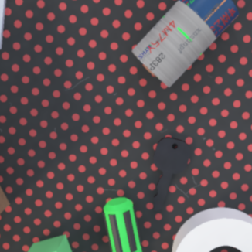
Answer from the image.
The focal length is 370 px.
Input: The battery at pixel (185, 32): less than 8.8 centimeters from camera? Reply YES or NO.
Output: NO.
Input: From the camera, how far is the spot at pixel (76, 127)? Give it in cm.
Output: About 26.0 centimeters.
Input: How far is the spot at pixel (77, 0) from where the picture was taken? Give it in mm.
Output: About 246 millimeters.
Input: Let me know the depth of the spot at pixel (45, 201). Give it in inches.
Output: About 10.7 inches.
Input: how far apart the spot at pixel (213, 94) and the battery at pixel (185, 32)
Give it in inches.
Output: About 2.2 inches.
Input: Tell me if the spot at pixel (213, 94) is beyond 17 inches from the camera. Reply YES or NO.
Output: NO.
